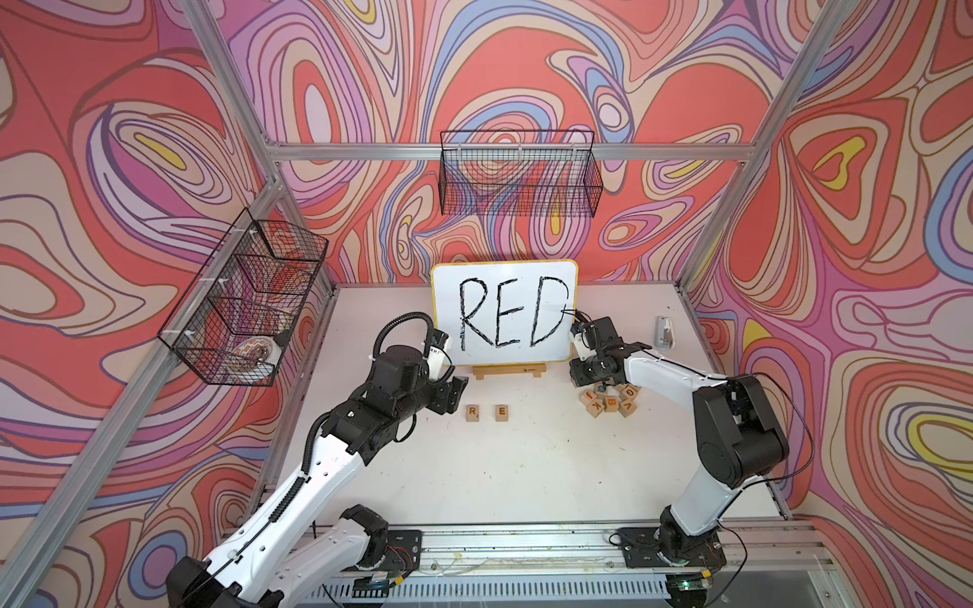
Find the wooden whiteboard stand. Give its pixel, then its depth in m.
(479, 371), 0.967 m
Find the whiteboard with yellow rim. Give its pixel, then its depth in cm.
(491, 312), 91.4 cm
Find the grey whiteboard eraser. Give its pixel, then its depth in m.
(665, 328), 1.086 m
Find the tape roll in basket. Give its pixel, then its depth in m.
(264, 348), 0.729 m
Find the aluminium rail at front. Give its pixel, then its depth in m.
(747, 549), 0.667 m
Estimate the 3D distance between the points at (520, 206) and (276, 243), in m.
0.67
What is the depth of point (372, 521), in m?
0.67
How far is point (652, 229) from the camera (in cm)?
112.5
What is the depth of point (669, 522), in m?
0.67
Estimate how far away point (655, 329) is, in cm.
109.4
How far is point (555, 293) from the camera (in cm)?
90.0
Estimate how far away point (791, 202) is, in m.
0.82
